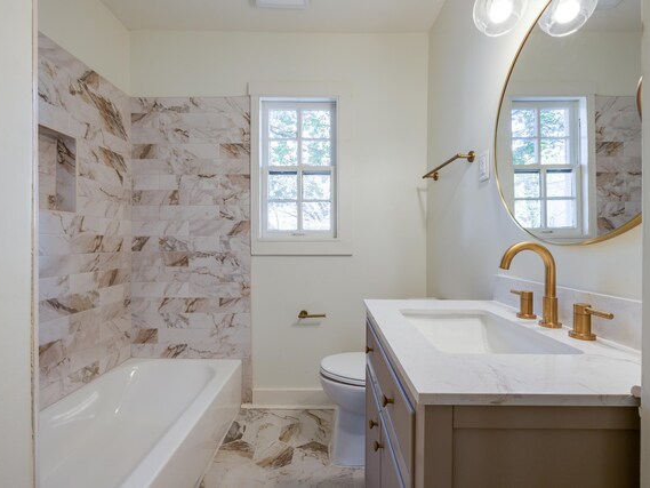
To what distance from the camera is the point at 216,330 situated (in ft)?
7.19

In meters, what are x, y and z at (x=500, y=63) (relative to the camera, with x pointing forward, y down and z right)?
(1.27, -0.70, 0.68)

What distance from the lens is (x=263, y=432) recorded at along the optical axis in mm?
1896

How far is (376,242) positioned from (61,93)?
6.10ft

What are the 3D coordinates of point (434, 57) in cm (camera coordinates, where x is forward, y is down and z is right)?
(204, -116, 68)

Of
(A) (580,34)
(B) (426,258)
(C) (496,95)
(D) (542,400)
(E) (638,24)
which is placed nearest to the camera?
(D) (542,400)

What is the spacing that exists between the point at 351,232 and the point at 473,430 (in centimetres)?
171

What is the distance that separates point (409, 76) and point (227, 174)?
1.36 metres

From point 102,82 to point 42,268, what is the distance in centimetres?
110

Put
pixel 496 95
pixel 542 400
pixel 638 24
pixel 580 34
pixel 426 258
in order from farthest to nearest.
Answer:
1. pixel 426 258
2. pixel 496 95
3. pixel 580 34
4. pixel 638 24
5. pixel 542 400

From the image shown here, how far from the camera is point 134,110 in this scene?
7.18ft

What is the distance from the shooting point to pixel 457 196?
5.54 feet

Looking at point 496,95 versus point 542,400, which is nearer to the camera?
point 542,400

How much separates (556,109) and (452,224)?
0.85m

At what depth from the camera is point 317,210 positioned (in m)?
2.27

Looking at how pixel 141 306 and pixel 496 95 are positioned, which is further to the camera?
pixel 141 306

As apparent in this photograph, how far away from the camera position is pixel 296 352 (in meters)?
2.19

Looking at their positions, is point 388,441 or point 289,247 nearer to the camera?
point 388,441

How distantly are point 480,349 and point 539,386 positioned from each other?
614mm

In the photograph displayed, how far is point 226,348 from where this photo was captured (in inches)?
86.2

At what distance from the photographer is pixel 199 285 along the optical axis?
2.19m

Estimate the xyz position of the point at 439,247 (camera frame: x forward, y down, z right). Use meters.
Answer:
(1.95, 0.02, 0.68)

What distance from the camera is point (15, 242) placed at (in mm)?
568
